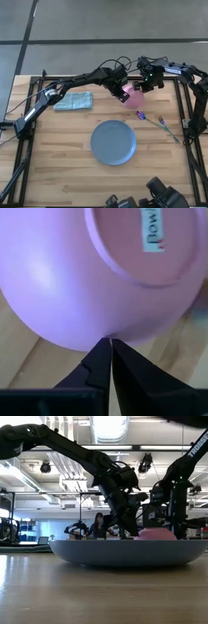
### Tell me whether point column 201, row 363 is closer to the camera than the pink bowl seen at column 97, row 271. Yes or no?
no

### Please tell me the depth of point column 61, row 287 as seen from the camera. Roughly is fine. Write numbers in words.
nine centimetres

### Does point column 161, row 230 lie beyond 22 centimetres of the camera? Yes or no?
no

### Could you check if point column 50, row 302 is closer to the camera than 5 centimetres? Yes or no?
no

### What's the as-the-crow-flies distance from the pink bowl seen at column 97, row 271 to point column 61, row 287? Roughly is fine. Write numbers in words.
two centimetres

